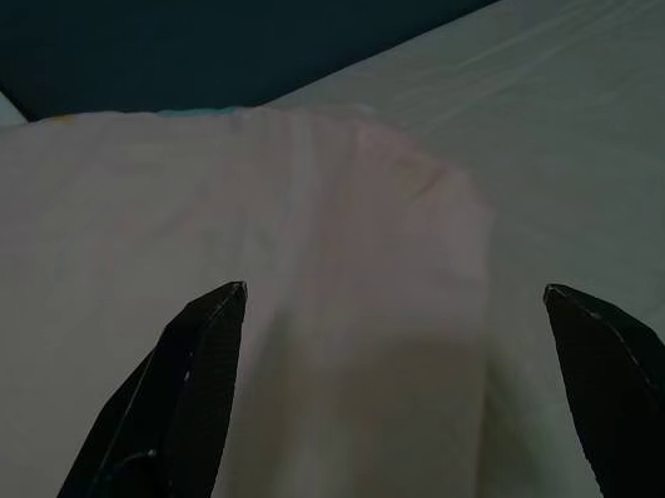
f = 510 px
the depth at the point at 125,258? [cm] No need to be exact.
approx. 19 cm
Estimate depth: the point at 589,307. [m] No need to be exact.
approx. 0.09 m
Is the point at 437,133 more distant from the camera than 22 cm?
yes
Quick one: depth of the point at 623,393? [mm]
approx. 80 mm
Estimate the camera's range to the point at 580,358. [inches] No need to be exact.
approx. 4 in
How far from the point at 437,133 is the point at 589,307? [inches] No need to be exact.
approx. 17 in
